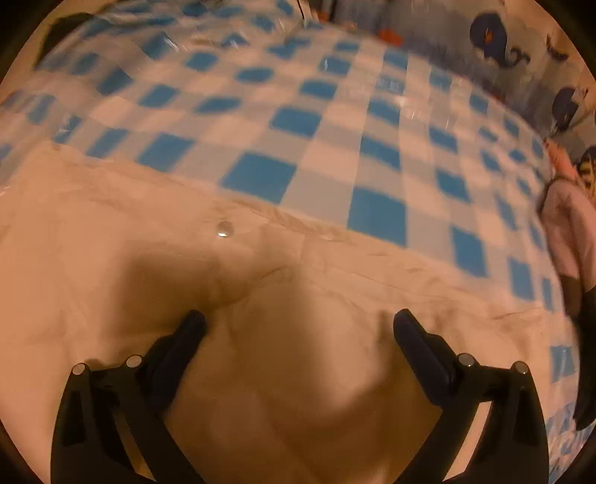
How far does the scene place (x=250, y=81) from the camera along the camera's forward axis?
0.291m

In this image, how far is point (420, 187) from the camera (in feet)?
0.767

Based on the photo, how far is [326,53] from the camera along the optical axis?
13.41 inches

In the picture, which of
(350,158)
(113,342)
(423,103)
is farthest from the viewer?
(423,103)

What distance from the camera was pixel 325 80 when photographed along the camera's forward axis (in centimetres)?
31.6

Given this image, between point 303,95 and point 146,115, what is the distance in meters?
0.233

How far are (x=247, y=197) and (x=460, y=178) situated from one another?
29.2 cm

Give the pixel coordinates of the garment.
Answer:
[261, 298]

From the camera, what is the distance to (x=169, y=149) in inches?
7.90

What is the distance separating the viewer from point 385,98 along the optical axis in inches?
12.43

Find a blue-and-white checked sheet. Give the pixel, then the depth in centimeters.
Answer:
[317, 123], 26.1 centimeters

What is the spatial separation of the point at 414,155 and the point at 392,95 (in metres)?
0.158

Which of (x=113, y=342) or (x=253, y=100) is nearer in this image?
(x=113, y=342)

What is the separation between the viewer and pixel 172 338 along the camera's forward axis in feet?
0.268

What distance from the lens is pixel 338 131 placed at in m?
0.260

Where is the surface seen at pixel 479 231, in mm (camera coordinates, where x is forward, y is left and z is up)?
(212, -216, 21)

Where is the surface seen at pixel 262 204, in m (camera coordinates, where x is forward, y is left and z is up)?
(0.184, 0.031, 0.037)

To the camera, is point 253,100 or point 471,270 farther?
point 253,100

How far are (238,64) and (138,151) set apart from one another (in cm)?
25.8
